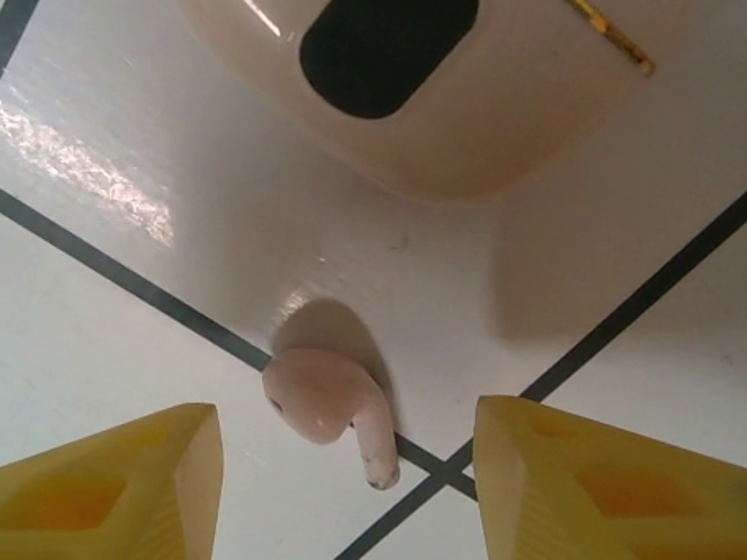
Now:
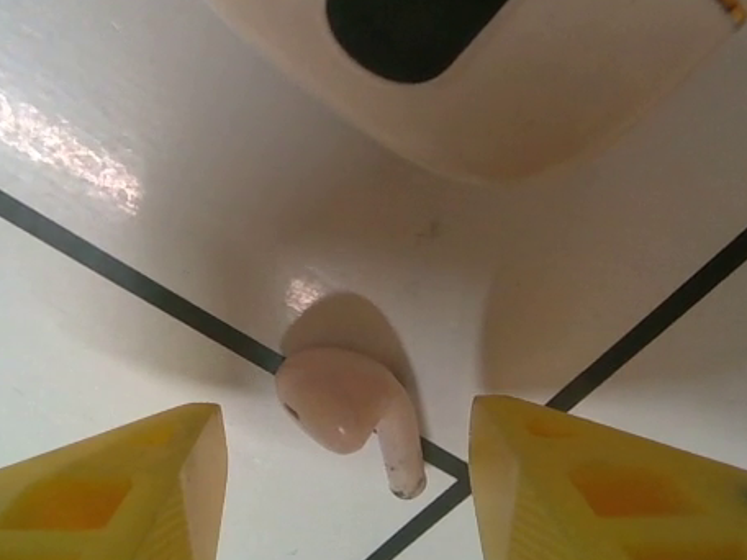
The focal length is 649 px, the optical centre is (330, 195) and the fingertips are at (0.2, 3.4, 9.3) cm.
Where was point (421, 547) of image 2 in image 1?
[397, 538]
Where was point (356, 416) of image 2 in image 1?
[334, 411]
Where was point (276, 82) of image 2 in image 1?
[259, 112]
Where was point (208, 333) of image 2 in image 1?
[204, 334]
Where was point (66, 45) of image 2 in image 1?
[82, 75]
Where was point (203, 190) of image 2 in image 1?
[200, 204]
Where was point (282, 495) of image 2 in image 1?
[268, 484]
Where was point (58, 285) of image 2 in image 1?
[69, 287]
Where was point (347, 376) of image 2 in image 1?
[326, 373]
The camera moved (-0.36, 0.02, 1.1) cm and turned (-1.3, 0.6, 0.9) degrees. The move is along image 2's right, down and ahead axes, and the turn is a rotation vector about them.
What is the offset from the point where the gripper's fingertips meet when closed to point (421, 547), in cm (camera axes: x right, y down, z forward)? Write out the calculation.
Match in image 1: (397, 538)
Lens distortion: small
With the camera's turn undone = (397, 538) rotated by (1.3, -0.6, -0.9) degrees = (395, 518)
Shift in y = 518 - 547 = -29 px
Pixels from centre = 518 - 195 = 323 px
Depth = (focal length · move down - pixels from centre · move ahead) / shift = (649 · 0.02 - 323 · 1.1) / (-29) = (12.98 - 355.3) / (-29) = -342.32 / (-29) = 11.8 cm
Right of the camera = (x - centre x) · depth / focal length = (421 - 330) · 11.8 / 649 = 1.7 cm
Down from the camera = (y - centre y) · depth / focal length = (547 - 195) · 11.8 / 649 = 6.4 cm
Offset = (right, down, depth) - fingertips = (1.7, 6.4, 11.8) - (0.2, 3.4, 9.3) = (1.5, 3.0, 2.5) cm
Would closing now pinch that exact spot? no
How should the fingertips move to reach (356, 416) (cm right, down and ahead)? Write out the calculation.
Match in image 1: (334, 411)
Lens distortion: small
With the camera's turn undone = (334, 411) rotated by (1.3, -0.6, -0.9) degrees = (330, 395)
Shift in x = 330 - 356 = -26 px
Pixels from centre = 330 - 330 = 0 px
Depth = (focal length · move right - pixels from centre · move ahead) / shift = (649 · (-0.36) - 0 · 1.1) / (-26) = (-233.64 - 0) / (-26) = -233.64 / (-26) = 9.0 cm
Right of the camera = (x - centre x) · depth / focal length = (356 - 330) · 9.0 / 649 = 0.4 cm
Down from the camera = (y - centre y) · depth / focal length = (416 - 195) · 9.0 / 649 = 3.1 cm
Offset = (right, down, depth) - fingertips = (0.4, 3.1, 9.0) - (0.2, 3.4, 9.3) = (0.2, -0.3, -0.3) cm
Would closing now pinch that exact spot? yes
